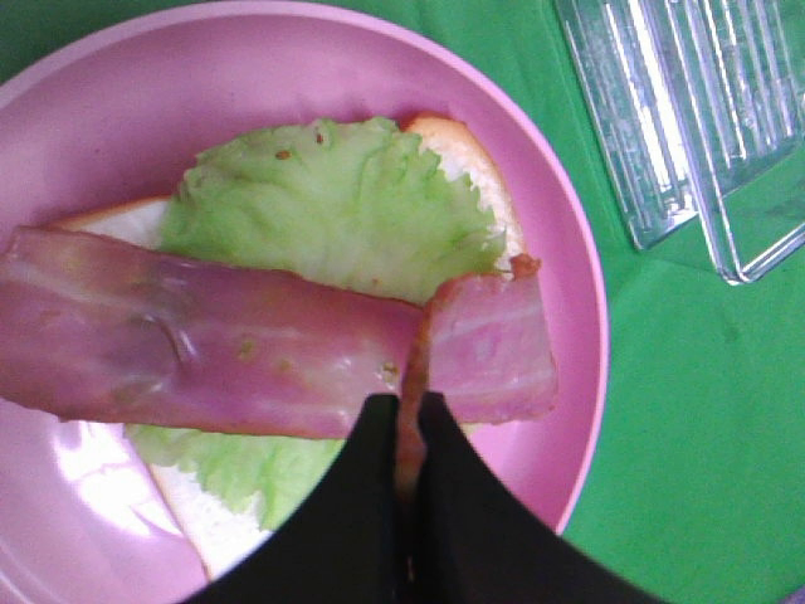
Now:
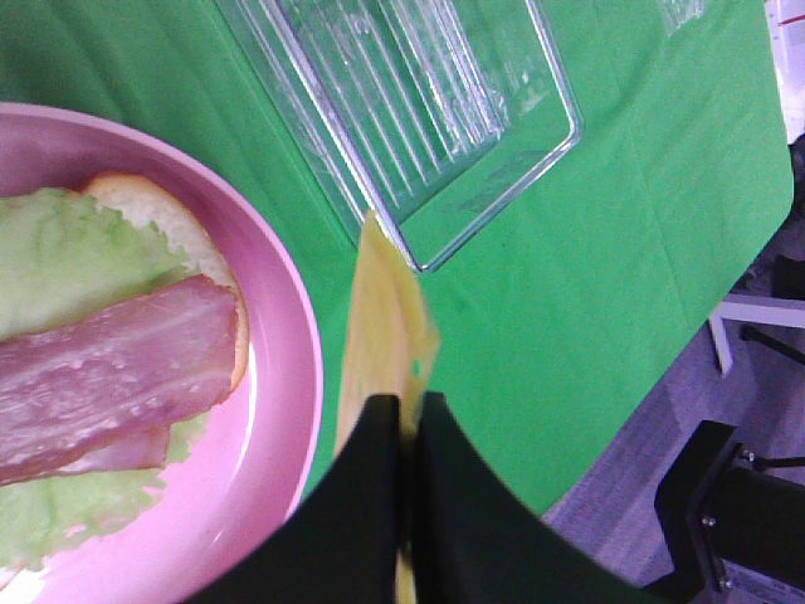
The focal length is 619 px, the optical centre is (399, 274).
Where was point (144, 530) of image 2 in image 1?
hidden
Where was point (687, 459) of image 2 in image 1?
out of view
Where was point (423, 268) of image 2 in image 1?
[742, 272]
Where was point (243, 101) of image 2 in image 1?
[546, 60]
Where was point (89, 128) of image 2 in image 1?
[427, 59]
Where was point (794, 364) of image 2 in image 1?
out of view
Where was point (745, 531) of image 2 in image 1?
out of view
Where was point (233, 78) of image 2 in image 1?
[540, 34]
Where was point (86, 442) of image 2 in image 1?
hidden
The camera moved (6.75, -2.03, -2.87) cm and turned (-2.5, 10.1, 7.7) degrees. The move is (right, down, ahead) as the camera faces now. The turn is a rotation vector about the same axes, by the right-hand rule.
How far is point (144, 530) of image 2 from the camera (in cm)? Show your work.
Same point in image 1: hidden, so can't triangulate
Estimated depth ≈ 24.1 cm
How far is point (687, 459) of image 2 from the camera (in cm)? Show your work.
Same point in image 1: out of view, so can't triangulate
Estimated depth ≈ 47.9 cm
